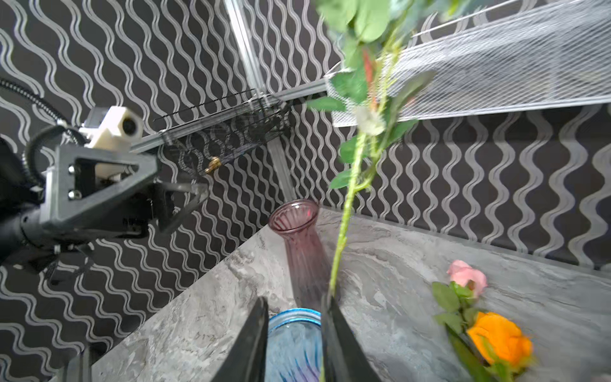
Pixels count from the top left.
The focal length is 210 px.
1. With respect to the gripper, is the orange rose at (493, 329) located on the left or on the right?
Right
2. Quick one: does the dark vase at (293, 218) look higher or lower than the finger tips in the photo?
Higher
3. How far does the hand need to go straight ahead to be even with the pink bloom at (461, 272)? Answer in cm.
23.2 cm
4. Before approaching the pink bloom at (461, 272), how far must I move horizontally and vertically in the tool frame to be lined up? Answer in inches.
12.1 in right, 8.8 in down
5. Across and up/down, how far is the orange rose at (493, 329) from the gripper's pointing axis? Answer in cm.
28.6 cm right, 22.4 cm down
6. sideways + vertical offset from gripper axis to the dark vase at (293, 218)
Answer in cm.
0.9 cm left, 15.6 cm down
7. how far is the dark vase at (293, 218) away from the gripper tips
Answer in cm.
33.6 cm
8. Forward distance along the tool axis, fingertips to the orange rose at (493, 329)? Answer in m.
0.132 m
